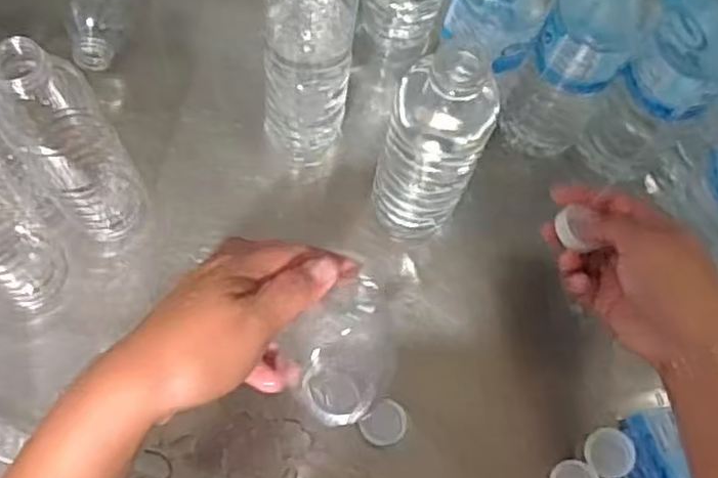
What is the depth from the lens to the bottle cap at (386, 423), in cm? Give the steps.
Edge pixels: (366, 442), (402, 406)
Physical span parallel to the image plane ≈ 3.5 cm
Span in pixels = √((402 - 366)² + (442 - 406)²) = 51 px
Focal length ≈ 710 px
Depth = focal length · physical span / span in pixels = 710 · 3.5 / 51 = 48.7 cm
